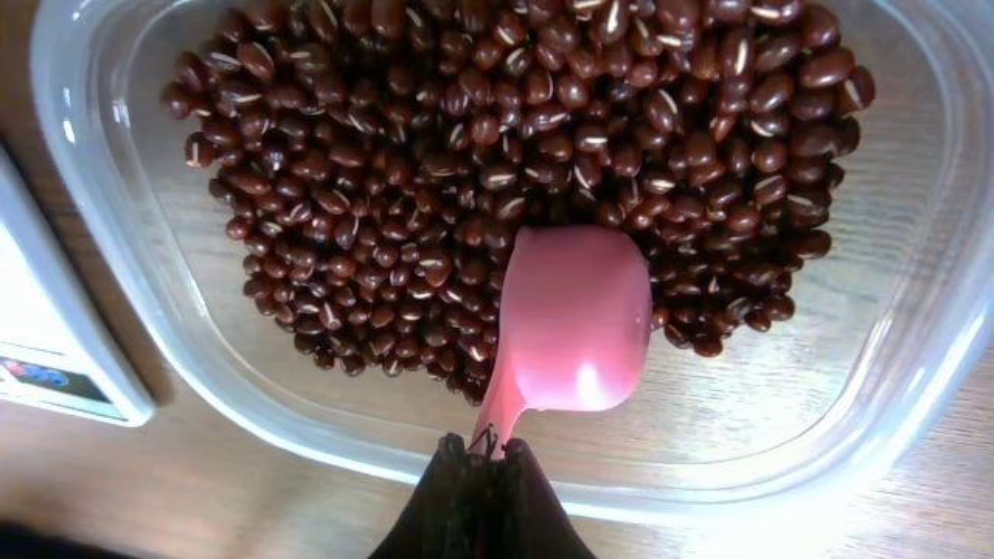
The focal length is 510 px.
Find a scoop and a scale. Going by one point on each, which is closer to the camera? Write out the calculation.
Scoop: pixel (575, 297), depth ≈ 10.4 cm
Scale: pixel (67, 373), depth ≈ 25.0 cm
Compare the depths: 10.4 < 25.0
Answer: scoop
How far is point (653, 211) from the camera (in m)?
0.109
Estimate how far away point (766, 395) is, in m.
0.177
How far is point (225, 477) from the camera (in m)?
0.310
